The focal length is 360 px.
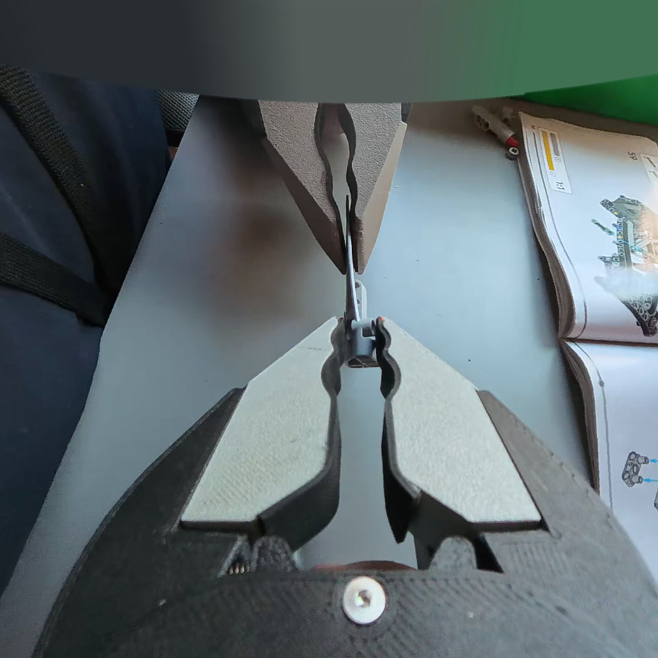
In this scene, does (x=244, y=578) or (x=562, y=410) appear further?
(x=562, y=410)

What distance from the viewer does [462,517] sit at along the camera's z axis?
6.0 cm

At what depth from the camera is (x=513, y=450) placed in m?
0.073

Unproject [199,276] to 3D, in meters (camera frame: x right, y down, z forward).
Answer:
(-0.068, -0.027, 0.202)

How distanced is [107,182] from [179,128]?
152mm

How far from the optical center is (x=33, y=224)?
5.96 inches

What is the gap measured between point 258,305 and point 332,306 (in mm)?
39

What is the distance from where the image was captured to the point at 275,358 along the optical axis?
0.601 ft

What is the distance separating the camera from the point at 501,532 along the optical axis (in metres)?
0.057

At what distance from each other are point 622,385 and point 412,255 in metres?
0.134

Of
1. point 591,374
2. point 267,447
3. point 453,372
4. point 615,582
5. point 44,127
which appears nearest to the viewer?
point 615,582

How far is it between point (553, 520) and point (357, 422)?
0.115 m

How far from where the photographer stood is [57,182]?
16.1cm

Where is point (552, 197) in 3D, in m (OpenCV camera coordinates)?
(0.154, -0.089, 0.238)

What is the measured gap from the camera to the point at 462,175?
0.253 m

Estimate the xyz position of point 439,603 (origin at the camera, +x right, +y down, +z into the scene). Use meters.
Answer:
(0.015, 0.038, 0.045)

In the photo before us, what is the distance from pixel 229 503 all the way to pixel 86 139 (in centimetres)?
17.3

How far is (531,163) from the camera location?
0.252 meters

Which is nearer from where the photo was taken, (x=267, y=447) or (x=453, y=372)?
(x=267, y=447)

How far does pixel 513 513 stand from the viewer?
0.197ft

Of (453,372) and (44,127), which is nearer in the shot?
(453,372)

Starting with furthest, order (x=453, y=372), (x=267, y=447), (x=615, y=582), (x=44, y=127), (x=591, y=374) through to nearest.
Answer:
(x=591, y=374), (x=44, y=127), (x=453, y=372), (x=267, y=447), (x=615, y=582)

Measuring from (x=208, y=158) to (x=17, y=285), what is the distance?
0.140 meters
